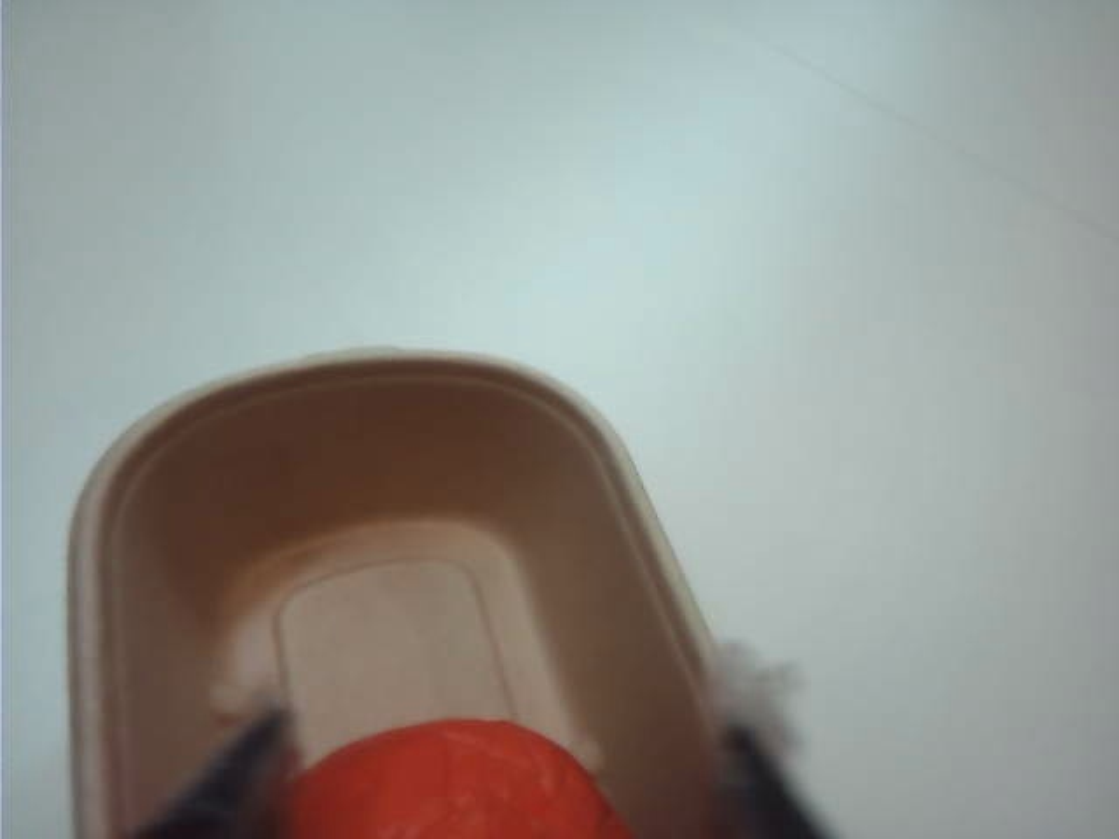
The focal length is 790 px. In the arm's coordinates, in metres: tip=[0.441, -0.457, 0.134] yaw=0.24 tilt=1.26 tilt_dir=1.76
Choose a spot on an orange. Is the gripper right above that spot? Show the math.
Orange: pixel (446, 789)
Spot straight below the gripper: (479, 804)
Offset right in the picture ≈ -0.006 m
Offset up in the picture ≈ 0.002 m
Picture right, in the arm's axes = (cos(yaw), sin(yaw)) = (cos(0.24), sin(0.24)) = (0.971, 0.238)
Picture up, in the arm's axes = (-sin(yaw), cos(yaw)) = (-0.238, 0.971)
Move = offset right * picture right + offset up * picture up = -0.006 * (0.971, 0.238) + 0.002 * (-0.238, 0.971) = (-0.006, 0.001) m
New position = tip + move = (0.441, -0.457) + (-0.006, 0.001) = (0.435, -0.456) m
Distance to move = sqrt((-0.006)^2 + 0.001^2) = 0.006 m
Lined up (within 0.02 m)? 0.006 < 0.02, so yes
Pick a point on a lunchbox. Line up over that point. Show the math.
Lunchbox: pixel (369, 371)
Spot straight below the gripper: (479, 804)
Offset right in the picture ≈ -0.035 m
Offset up in the picture ≈ 0.100 m
Picture right, in the arm's axes = (cos(yaw), sin(yaw)) = (cos(0.24), sin(0.24)) = (0.971, 0.238)
Picture up, in the arm's axes = (-sin(yaw), cos(yaw)) = (-0.238, 0.971)
Move = offset right * picture right + offset up * picture up = -0.035 * (0.971, 0.238) + 0.100 * (-0.238, 0.971) = (-0.058, 0.089) m
New position = tip + move = (0.441, -0.457) + (-0.058, 0.089) = (0.383, -0.368) m
Distance to move = sqrt((-0.058)^2 + 0.089^2) = 0.106 m
Lined up already (within 0.02 m)? 0.106 >= 0.02, so no
